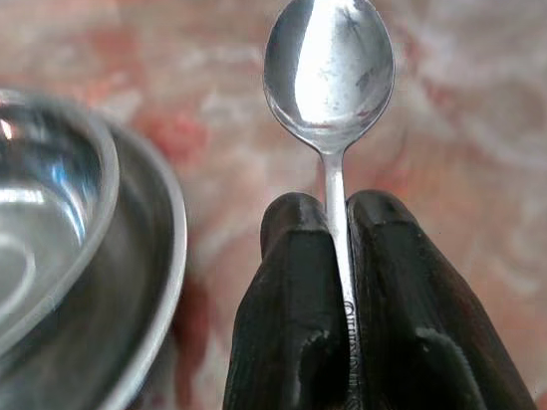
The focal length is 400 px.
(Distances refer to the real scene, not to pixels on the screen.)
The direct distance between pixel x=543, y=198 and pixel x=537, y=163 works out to 3 cm.
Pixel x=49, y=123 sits 17 cm from the camera.
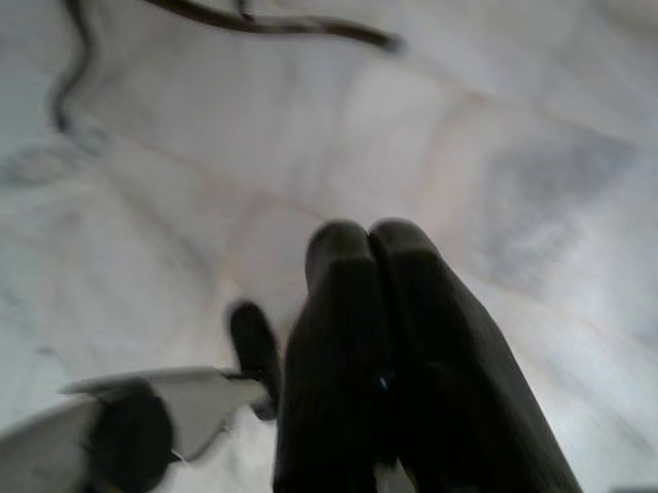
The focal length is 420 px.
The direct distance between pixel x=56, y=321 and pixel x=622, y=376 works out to 94 cm.
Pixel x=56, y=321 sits 79 cm from the camera.
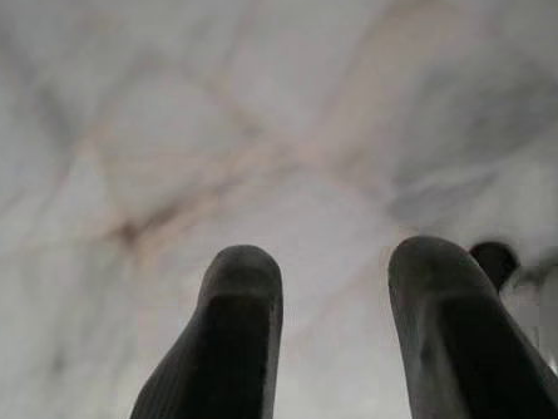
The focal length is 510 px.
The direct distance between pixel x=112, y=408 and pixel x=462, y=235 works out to 53 cm.
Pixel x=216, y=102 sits 68 cm from the camera.
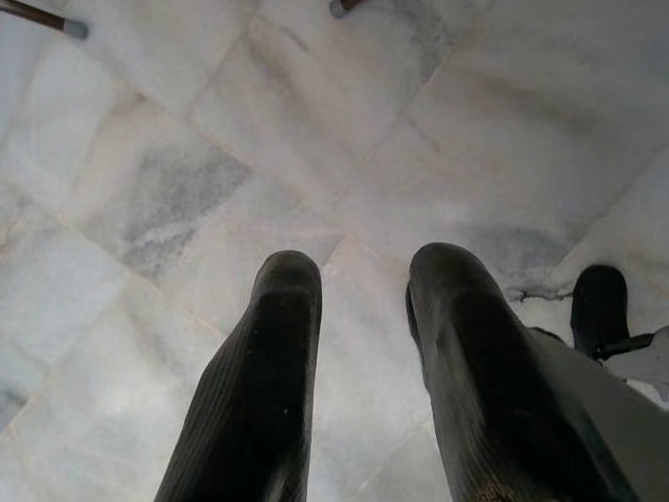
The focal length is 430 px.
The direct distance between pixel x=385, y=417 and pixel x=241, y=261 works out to 33 cm.
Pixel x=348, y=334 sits 65 cm from the camera.
